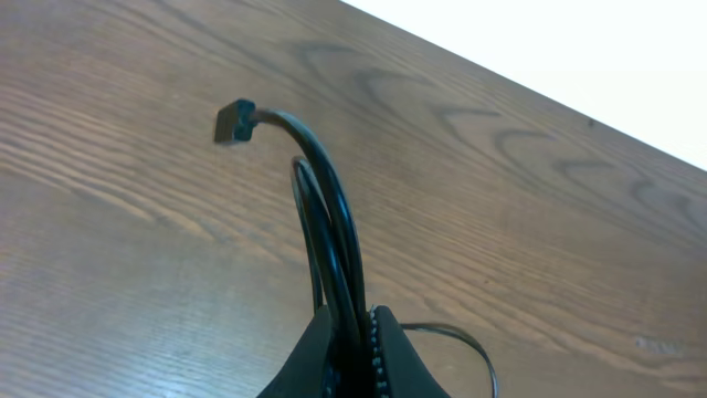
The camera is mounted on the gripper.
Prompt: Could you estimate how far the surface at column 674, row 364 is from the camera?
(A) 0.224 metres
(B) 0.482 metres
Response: B

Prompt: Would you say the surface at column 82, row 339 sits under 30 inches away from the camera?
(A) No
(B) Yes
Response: B

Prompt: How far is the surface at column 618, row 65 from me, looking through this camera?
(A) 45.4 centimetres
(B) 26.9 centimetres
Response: A

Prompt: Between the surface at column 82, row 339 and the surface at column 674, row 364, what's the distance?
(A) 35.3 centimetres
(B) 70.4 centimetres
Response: B

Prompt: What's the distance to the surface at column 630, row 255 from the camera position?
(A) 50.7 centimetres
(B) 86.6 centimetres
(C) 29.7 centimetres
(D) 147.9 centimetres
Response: A

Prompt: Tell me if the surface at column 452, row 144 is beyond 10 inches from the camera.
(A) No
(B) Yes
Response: B

